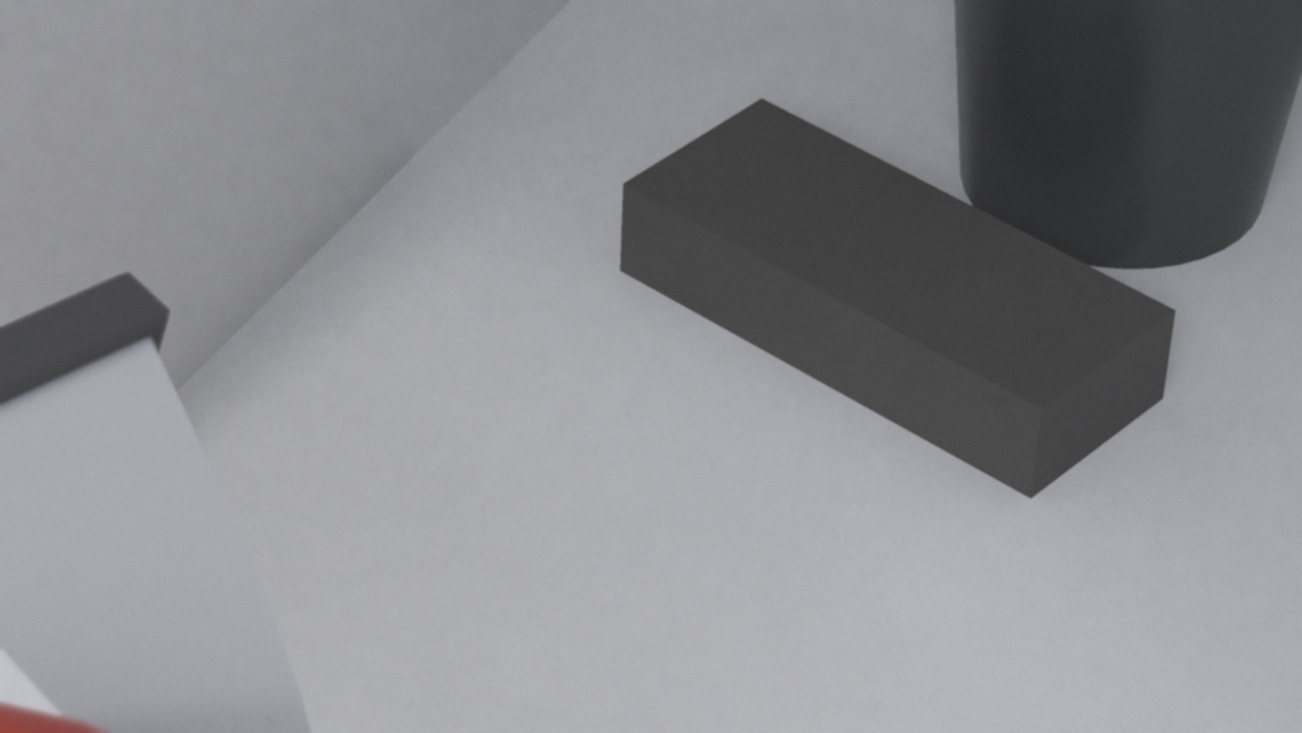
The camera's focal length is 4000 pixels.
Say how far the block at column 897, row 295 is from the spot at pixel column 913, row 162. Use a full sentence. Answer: The block at column 897, row 295 and the spot at pixel column 913, row 162 sit about 72 millimetres from each other.
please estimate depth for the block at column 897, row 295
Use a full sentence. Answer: The distance between the lens and the block at column 897, row 295 is 688 millimetres.
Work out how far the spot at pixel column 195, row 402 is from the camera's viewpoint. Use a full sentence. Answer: The spot at pixel column 195, row 402 has a depth from the camera of 689 millimetres.
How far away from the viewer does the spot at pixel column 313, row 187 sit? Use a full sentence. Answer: The distance from the camera to the spot at pixel column 313, row 187 comes out to 715 millimetres.
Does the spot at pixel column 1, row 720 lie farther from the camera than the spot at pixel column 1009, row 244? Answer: Nope
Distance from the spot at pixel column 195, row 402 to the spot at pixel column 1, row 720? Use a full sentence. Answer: Measured in 3D, the distance from the spot at pixel column 1, row 720 to the spot at pixel column 195, row 402 is 433 millimetres.
